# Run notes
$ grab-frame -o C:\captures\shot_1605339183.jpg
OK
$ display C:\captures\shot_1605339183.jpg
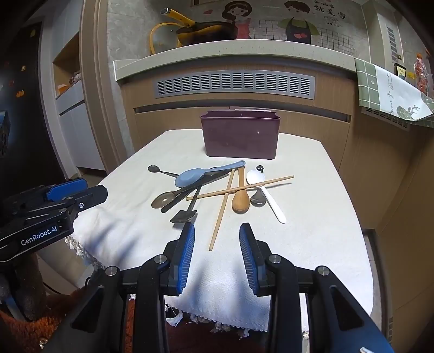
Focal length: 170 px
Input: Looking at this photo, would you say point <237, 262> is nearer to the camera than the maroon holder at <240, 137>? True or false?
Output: true
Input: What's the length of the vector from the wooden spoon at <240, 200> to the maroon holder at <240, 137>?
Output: approx. 171 mm
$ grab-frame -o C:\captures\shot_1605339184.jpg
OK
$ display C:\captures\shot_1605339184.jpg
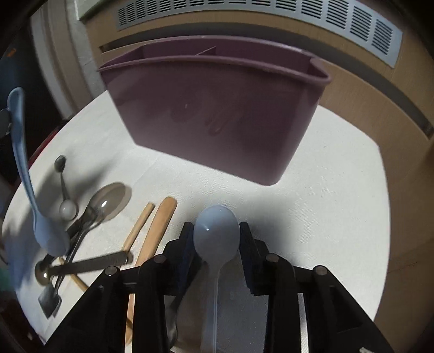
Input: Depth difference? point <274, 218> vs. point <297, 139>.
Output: approx. 32 mm
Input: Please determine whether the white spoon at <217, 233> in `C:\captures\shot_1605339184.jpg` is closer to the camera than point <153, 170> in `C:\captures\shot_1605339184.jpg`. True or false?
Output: true
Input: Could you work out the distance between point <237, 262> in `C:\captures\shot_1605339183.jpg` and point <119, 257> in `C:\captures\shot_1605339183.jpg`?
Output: approx. 172 mm
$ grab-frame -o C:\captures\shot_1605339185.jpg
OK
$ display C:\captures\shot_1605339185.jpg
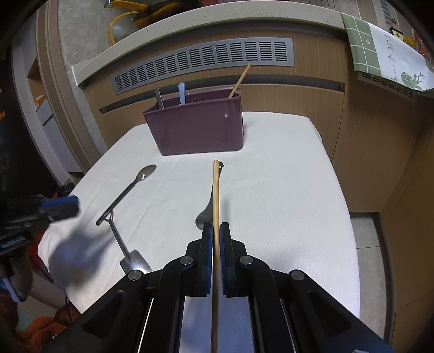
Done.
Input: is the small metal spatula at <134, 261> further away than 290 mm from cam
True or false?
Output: false
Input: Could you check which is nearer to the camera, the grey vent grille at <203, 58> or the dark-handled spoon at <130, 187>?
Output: the dark-handled spoon
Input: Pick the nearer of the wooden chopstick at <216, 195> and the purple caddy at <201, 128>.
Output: the wooden chopstick
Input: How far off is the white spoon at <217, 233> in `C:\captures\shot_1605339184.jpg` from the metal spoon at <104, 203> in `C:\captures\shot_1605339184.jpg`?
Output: approx. 119 mm
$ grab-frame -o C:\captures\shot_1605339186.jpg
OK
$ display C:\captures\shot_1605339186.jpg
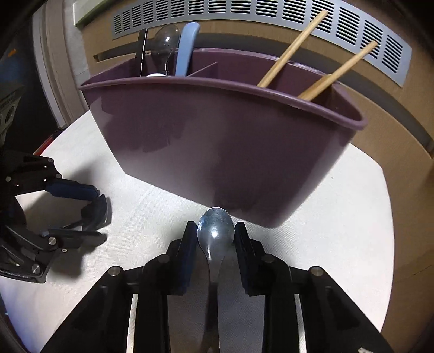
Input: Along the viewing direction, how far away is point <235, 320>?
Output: approx. 90 mm
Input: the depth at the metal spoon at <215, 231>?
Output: approx. 116 mm
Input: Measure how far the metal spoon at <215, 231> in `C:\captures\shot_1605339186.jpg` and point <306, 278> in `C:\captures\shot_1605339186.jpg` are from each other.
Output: approx. 70 mm
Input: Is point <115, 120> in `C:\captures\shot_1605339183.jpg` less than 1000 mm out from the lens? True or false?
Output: true
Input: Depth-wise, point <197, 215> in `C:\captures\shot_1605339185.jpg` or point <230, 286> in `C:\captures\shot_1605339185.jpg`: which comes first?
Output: point <230, 286> in `C:\captures\shot_1605339185.jpg`
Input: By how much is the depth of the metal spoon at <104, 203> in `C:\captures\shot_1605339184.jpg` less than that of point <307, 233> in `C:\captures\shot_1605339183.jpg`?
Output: 74 mm
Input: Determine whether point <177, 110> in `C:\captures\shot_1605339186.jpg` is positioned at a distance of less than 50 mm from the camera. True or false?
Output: false
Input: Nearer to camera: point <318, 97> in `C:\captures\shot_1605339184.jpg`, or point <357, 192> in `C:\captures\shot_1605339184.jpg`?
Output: point <318, 97> in `C:\captures\shot_1605339184.jpg`
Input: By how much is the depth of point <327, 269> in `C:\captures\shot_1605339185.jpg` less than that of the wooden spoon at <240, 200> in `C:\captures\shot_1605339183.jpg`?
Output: 144 mm
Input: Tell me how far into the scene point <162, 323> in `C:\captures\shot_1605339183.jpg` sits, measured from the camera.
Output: approx. 43 mm
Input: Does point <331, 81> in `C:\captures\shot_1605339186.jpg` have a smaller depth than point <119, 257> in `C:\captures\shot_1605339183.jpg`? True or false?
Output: true
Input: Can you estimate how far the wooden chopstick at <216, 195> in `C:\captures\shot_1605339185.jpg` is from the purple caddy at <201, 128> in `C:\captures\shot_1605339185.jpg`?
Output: approx. 185 mm
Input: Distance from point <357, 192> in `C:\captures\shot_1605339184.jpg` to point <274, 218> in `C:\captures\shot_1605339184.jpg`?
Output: approx. 116 mm
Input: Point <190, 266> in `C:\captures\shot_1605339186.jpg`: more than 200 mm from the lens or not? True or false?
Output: false
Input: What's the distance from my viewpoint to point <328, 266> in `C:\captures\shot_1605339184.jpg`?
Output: approx. 105 mm
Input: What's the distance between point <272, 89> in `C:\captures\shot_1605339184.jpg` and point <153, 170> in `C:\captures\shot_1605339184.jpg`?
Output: approx. 133 mm
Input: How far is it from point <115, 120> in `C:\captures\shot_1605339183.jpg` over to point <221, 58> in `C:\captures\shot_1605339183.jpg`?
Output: approx. 523 mm
